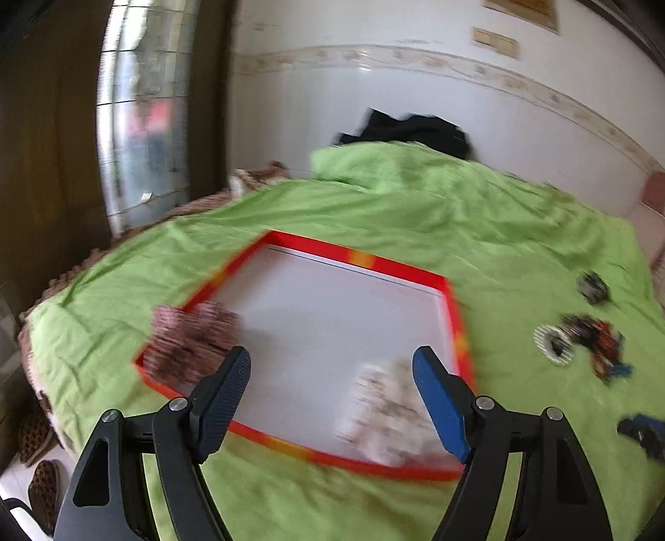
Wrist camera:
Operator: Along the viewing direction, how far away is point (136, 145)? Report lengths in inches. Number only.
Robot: 24
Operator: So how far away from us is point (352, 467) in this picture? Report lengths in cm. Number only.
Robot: 13
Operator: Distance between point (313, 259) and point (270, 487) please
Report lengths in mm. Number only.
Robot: 284
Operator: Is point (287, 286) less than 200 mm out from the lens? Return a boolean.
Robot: false
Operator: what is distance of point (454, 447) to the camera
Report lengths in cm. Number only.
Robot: 6
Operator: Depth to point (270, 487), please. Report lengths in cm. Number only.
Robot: 12
